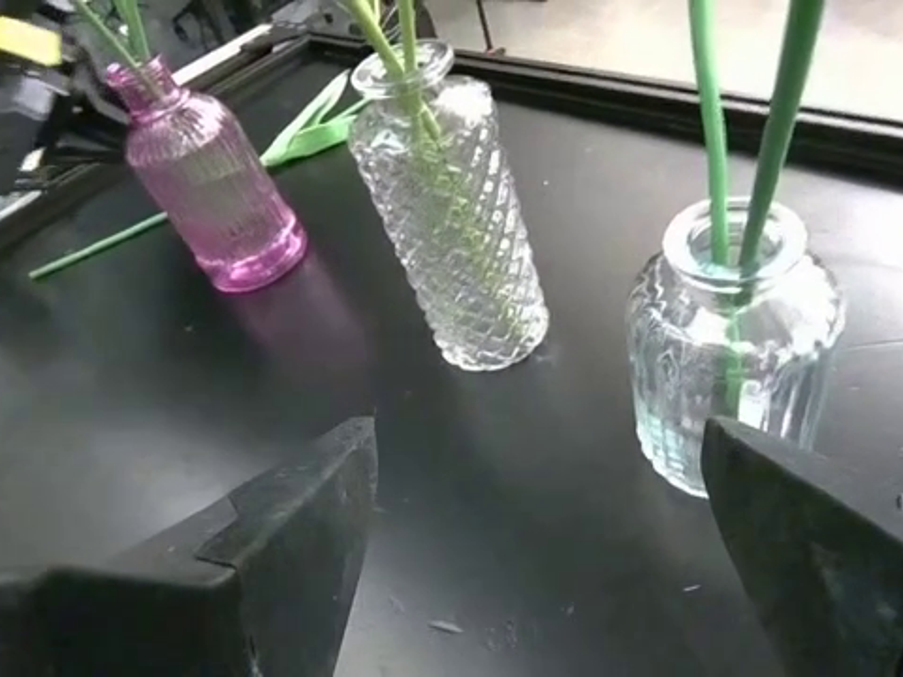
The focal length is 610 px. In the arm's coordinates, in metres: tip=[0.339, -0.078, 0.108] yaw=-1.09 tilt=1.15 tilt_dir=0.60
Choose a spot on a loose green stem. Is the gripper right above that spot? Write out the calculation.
Loose green stem: at (123, 237)
Where the gripper would land: (623, 651)
Offset right in the image: about -0.317 m
Offset up in the image: about 0.300 m
Image right, in the arm's axes = (cos(yaw), sin(yaw)) = (cos(-1.09), sin(-1.09)) = (0.462, -0.887)
Image up, in the arm's axes = (-sin(yaw), cos(yaw)) = (0.887, 0.462)
Move = offset right * image right + offset up * image up = -0.317 * (0.462, -0.887) + 0.300 * (0.887, 0.462) = (0.120, 0.420) m
New position = tip + move = (0.339, -0.078) + (0.120, 0.420) = (0.459, 0.342) m
Distance to move = sqrt(0.120^2 + 0.420^2) = 0.437 m
Lined up (within 0.02 m)? 0.437 >= 0.02, so no
